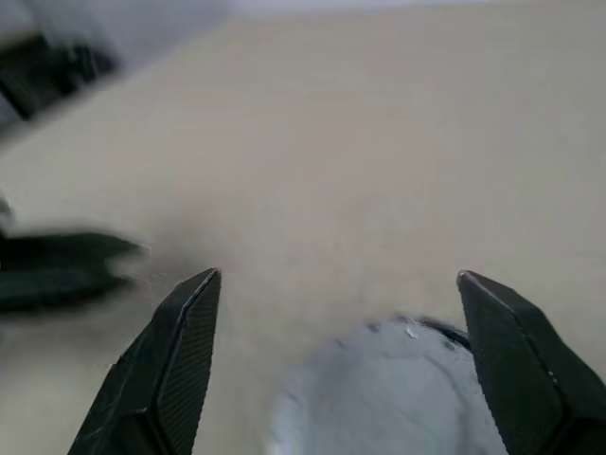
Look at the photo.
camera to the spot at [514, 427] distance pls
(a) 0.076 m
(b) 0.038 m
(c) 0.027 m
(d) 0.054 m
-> a
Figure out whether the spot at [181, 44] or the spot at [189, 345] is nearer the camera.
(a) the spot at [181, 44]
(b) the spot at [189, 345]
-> b
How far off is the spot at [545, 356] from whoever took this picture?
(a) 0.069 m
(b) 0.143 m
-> a
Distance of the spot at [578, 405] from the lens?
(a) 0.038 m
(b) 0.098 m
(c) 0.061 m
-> c
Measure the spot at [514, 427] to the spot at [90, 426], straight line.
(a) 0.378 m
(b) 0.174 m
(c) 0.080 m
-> c
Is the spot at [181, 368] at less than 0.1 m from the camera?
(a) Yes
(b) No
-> a
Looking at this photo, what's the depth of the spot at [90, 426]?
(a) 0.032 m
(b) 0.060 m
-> b
